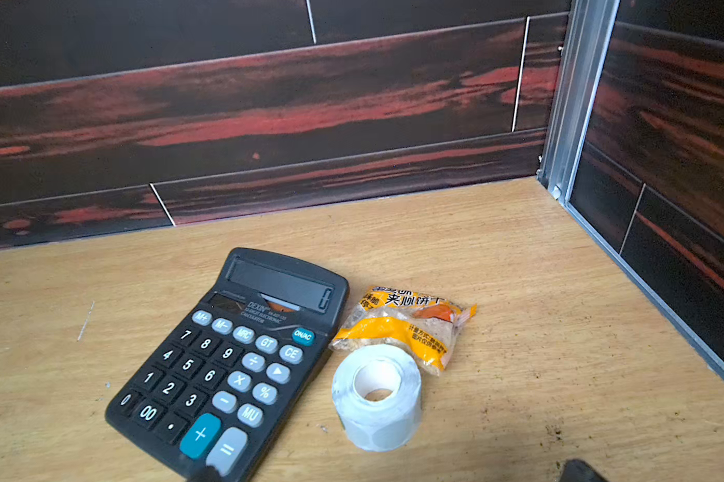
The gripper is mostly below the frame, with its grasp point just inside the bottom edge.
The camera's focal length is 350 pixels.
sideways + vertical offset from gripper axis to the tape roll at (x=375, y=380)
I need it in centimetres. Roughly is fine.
The alignment correction needed for the tape roll at (x=375, y=380) in the gripper's frame is 1 centimetre to the left and 5 centimetres down.
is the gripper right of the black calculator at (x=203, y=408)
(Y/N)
Y.
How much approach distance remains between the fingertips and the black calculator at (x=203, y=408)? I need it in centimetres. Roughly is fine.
Still 10 centimetres.
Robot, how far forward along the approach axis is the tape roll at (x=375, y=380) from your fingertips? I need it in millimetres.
Close to 98 millimetres.
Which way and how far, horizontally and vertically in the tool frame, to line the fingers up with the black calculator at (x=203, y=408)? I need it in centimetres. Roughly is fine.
It's 11 centimetres to the left and 7 centimetres down.
